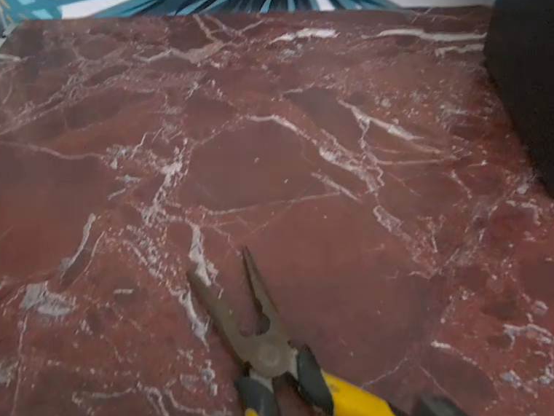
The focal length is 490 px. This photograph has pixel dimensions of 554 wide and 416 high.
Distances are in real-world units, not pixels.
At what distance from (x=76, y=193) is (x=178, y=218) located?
72mm

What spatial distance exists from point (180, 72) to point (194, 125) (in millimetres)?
66

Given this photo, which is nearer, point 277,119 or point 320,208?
point 320,208

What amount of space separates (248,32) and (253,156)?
0.486ft

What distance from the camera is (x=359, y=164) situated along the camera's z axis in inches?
12.65

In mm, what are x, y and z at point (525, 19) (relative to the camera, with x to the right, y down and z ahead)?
(141, -105, 311)

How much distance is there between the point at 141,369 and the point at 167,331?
2.1cm

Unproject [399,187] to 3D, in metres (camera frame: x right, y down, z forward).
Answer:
(0.068, -0.013, 0.310)

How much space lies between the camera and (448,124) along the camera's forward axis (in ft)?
1.14

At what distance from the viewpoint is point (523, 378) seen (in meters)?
0.24

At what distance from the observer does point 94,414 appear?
0.22m

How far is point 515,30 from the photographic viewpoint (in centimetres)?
32.7

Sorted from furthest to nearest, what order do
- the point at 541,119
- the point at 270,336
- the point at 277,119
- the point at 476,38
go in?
the point at 476,38
the point at 277,119
the point at 541,119
the point at 270,336

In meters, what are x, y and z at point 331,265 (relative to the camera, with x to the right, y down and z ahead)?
(0.026, 0.026, 0.274)

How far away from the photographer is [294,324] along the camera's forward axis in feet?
0.82

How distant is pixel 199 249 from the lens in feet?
0.90

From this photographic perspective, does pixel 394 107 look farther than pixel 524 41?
Yes

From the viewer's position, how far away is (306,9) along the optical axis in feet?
1.55

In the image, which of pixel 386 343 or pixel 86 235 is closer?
pixel 386 343

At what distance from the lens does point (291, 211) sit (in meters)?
0.29

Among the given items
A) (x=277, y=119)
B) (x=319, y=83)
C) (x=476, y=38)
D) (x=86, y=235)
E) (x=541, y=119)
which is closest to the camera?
(x=86, y=235)

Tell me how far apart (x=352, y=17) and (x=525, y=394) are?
0.30 m

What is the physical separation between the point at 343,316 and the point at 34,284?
0.534 ft
